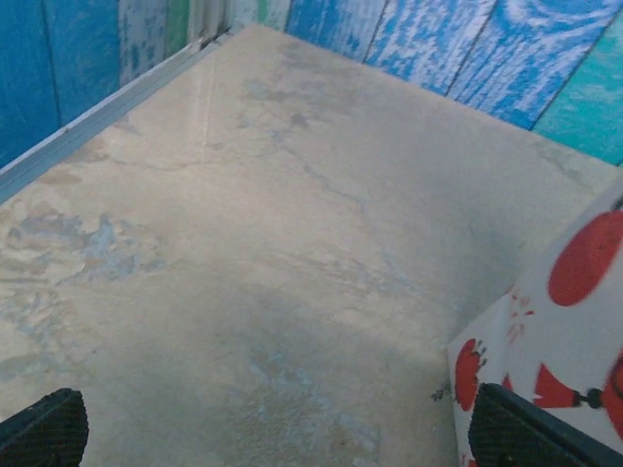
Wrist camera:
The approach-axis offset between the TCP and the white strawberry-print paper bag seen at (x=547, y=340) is 0.043 metres.
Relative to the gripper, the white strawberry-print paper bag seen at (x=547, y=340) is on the right.
